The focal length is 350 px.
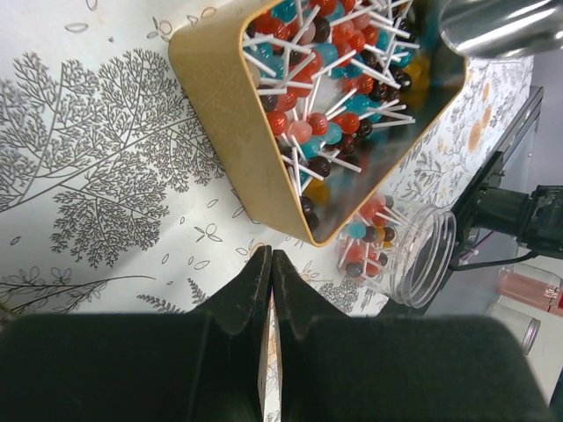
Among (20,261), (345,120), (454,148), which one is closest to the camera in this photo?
(20,261)

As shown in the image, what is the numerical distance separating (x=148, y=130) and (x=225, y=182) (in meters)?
0.051

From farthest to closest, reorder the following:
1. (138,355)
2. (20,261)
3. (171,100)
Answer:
(171,100)
(20,261)
(138,355)

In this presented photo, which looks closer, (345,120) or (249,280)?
(249,280)

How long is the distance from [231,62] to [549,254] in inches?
19.22

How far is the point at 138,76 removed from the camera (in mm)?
145

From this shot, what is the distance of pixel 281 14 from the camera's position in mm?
168

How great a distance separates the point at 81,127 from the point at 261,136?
71mm

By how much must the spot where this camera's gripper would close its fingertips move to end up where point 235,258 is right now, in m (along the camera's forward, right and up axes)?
(0.061, -0.022, -0.009)

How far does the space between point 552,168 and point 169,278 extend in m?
0.817

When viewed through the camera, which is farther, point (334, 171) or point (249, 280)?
point (334, 171)

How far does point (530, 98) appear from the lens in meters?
0.588

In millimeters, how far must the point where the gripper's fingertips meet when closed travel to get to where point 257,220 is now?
60

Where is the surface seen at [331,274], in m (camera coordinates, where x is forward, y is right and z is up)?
(0.291, 0.048, -0.051)

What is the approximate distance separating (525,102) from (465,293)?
34.7cm

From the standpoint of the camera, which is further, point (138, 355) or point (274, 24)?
point (274, 24)

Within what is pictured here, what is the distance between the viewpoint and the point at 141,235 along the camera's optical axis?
0.539 feet

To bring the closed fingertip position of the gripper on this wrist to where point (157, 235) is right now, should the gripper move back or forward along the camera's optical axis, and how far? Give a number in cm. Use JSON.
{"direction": "forward", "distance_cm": 2.1}

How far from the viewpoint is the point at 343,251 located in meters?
0.283

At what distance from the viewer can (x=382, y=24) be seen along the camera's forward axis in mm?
220

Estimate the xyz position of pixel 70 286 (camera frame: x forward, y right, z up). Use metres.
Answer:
(0.148, -0.088, -0.031)

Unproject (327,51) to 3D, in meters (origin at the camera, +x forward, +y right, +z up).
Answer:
(0.199, 0.031, 0.095)

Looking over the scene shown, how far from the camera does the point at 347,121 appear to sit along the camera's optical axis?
231 mm

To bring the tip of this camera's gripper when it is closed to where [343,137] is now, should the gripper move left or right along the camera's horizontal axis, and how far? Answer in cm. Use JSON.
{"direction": "right", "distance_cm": 4.8}

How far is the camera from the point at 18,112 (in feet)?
0.396

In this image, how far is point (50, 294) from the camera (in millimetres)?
143

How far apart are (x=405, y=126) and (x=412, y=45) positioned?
6.0 centimetres
